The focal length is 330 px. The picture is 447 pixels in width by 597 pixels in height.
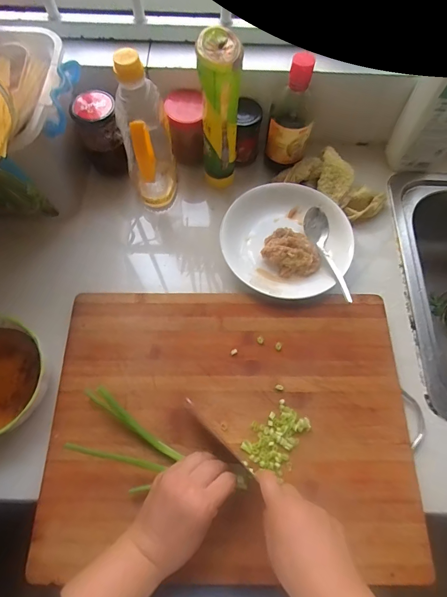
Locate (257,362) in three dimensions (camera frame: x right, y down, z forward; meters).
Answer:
(0.047, 0.088, 0.456)

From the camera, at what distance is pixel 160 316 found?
0.477 meters

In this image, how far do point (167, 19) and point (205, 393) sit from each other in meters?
0.570

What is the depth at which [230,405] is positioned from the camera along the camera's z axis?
17.09 inches

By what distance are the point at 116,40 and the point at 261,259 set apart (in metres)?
0.415

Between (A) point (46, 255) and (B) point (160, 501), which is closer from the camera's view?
(B) point (160, 501)

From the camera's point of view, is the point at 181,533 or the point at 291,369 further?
the point at 291,369

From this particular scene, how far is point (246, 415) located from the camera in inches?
16.86

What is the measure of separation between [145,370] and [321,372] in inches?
9.44

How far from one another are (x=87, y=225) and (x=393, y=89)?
22.75 inches

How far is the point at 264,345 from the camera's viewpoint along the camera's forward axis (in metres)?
0.464

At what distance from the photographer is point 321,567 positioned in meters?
0.294

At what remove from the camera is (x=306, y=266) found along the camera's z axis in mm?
504

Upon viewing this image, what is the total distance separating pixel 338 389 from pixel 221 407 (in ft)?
0.516

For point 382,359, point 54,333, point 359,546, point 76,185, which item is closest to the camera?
point 359,546

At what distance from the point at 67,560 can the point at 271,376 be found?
12.33 inches

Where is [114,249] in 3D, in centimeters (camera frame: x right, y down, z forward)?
(-23.4, -10.5, 71.0)

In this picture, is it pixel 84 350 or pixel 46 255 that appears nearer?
pixel 84 350

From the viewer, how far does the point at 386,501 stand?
0.396 meters

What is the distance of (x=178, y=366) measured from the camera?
0.454 m

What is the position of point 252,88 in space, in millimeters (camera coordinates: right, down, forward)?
(49, -360, 568)

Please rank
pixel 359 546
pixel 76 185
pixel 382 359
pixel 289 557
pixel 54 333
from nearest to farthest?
pixel 289 557, pixel 359 546, pixel 382 359, pixel 76 185, pixel 54 333

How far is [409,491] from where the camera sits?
397mm
